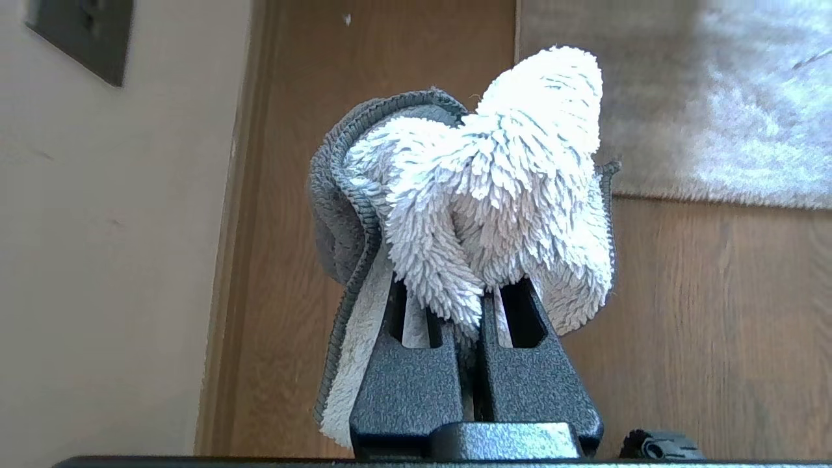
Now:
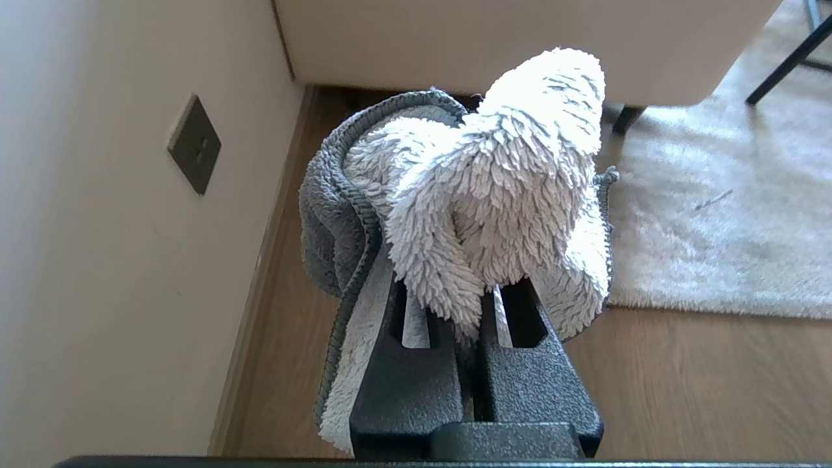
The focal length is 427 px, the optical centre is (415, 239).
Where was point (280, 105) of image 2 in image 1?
out of view
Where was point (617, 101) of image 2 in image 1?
out of view
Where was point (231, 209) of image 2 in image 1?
[178, 93]
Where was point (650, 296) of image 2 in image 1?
[708, 187]
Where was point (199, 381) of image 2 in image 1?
[178, 308]
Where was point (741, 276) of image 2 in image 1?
[828, 161]
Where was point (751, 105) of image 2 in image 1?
out of view
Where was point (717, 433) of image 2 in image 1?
[750, 340]
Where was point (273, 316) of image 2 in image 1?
[261, 210]
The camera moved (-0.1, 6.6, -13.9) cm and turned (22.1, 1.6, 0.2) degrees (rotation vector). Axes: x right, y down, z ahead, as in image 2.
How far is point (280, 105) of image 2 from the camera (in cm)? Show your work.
In image 1: out of view, so can't triangulate
Estimated depth ~ 77.6 cm
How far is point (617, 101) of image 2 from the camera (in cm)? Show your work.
In image 1: out of view, so can't triangulate
Estimated depth ~ 84.5 cm
